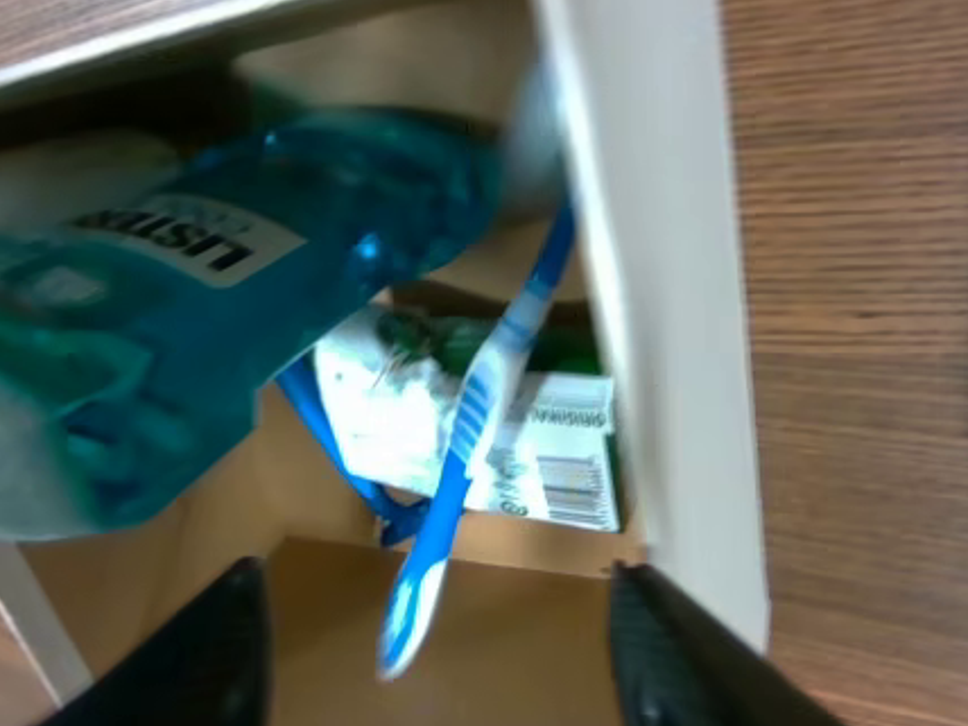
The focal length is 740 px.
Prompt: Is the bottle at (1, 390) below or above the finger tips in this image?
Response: above

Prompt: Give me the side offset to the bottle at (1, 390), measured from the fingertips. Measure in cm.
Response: 5.6 centimetres left

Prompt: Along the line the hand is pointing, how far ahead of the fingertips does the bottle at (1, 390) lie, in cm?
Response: 0.5 centimetres

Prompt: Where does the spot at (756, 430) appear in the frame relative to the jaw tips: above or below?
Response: above

